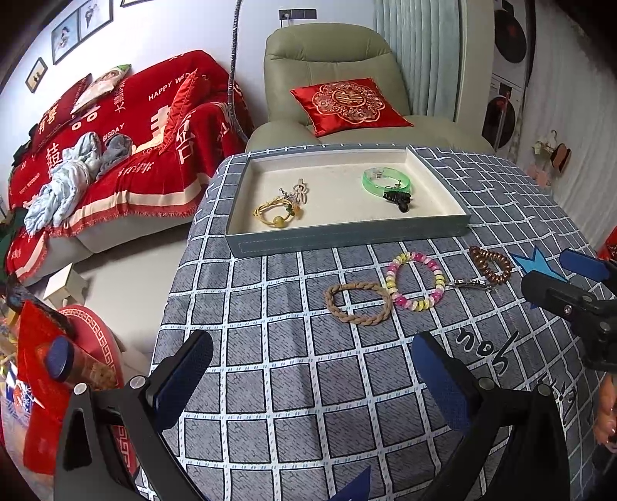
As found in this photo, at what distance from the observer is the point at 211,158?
766 millimetres

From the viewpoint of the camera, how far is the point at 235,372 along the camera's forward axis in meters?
0.180

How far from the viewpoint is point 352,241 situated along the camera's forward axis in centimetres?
26.0

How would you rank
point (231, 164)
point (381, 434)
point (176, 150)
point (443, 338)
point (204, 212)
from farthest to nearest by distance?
1. point (176, 150)
2. point (231, 164)
3. point (204, 212)
4. point (443, 338)
5. point (381, 434)

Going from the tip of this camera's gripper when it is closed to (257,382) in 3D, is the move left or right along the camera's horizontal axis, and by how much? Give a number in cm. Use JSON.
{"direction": "left", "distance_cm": 4.4}

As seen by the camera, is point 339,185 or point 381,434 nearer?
point 381,434

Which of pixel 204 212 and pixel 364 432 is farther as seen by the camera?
pixel 204 212

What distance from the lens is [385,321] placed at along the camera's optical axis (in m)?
0.201

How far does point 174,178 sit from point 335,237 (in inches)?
32.84

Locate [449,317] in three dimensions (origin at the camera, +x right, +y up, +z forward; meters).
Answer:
(0.131, -0.051, 0.196)

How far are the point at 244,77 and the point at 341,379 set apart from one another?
1704mm

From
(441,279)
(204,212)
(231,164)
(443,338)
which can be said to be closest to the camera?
(443,338)

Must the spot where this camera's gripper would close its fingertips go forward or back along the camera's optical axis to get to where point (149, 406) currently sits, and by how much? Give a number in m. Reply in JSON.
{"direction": "back", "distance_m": 0.075}

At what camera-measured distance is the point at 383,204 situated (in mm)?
308

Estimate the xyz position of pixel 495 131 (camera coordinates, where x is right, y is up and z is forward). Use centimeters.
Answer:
(132.0, 94.6, 112.5)

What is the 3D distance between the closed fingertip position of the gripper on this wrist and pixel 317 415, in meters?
0.082

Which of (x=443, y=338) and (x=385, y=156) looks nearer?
(x=443, y=338)

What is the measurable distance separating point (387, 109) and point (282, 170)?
0.764 m

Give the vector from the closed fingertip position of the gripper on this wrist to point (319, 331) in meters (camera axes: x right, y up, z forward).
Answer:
(0.007, -0.024, 0.070)

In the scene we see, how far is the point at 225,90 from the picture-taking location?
105.9cm

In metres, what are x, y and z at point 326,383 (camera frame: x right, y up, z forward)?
(0.012, -0.094, 0.169)

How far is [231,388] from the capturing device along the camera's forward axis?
0.171 m

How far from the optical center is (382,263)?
246 mm

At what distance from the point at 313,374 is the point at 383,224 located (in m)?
0.164

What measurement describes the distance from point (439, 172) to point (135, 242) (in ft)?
4.977

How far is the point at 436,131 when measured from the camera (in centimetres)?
78.4

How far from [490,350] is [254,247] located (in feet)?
0.872
